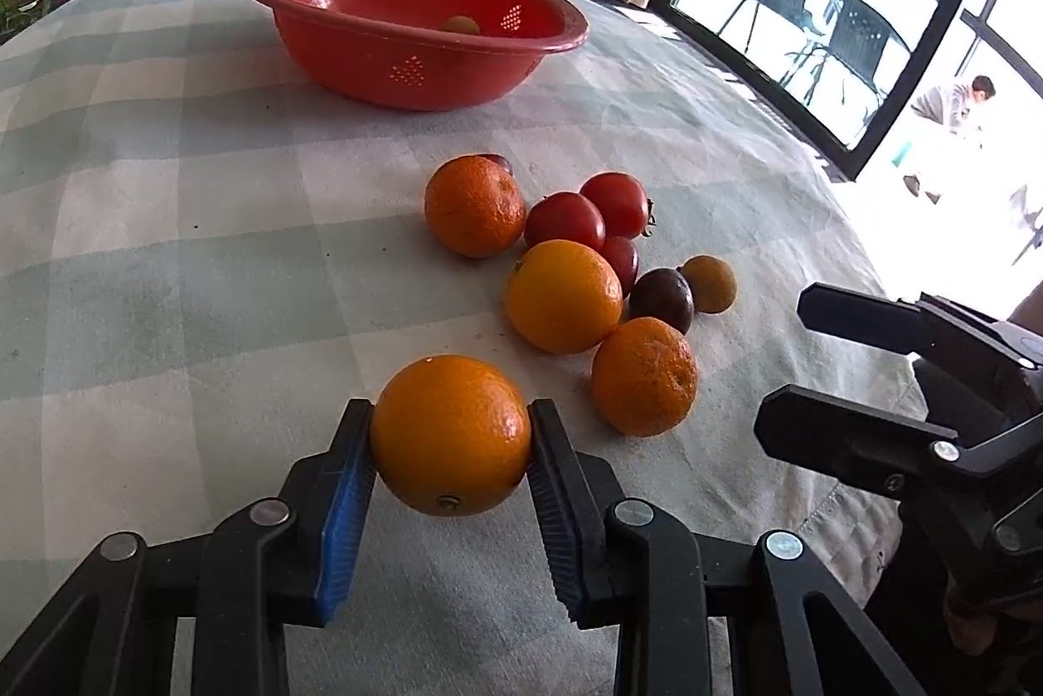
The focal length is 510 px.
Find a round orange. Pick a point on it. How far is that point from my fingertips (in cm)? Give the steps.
Where the fingertips would meet: pixel (448, 418), depth ≈ 13.1 cm
Round orange: pixel (451, 435), depth ≈ 9.8 cm
Ahead = object depth - fingertip depth = 9.8 - 13.1 = -3.3 cm
Right of the fingertips ≈ 0.1 cm
Down from the fingertips ≈ -0.5 cm
Distance = √(ahead² + right² + down²) = √((-3.3)² + 0.1² + (-0.5)²) = 3.3 cm
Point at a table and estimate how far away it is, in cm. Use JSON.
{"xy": [134, 269], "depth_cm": 16.0}
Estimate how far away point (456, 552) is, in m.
0.127
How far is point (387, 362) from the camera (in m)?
0.162
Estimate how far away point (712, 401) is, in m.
0.181
